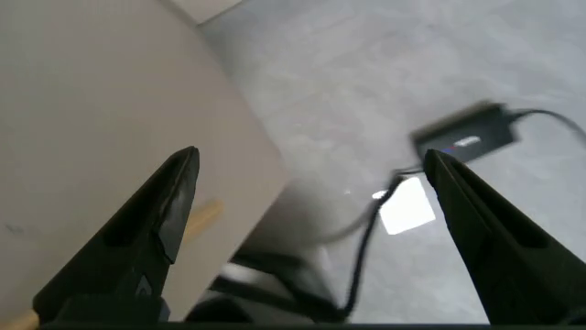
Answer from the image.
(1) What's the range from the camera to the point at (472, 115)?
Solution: Roughly 73.4 centimeters.
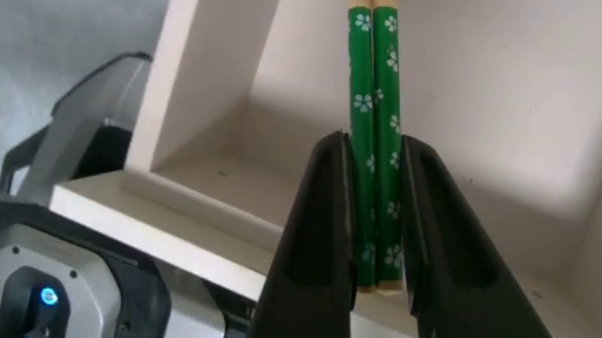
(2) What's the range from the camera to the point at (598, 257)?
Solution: Roughly 32.7 centimeters.
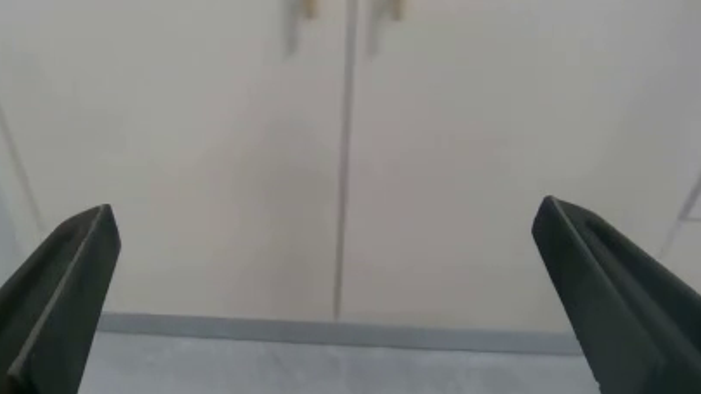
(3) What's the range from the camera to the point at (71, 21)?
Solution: Roughly 55.8 centimeters.
